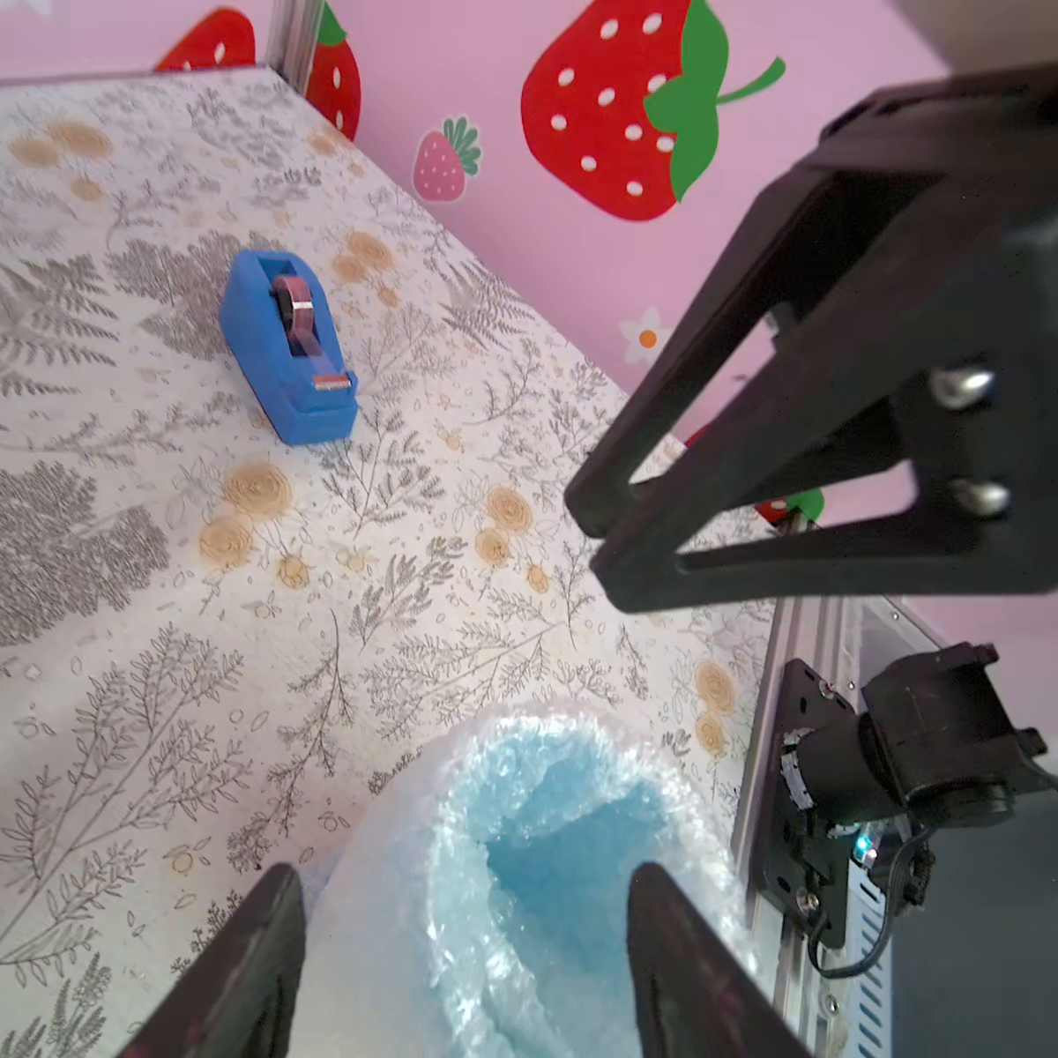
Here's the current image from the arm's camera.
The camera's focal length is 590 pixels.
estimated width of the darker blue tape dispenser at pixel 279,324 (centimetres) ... 6.1
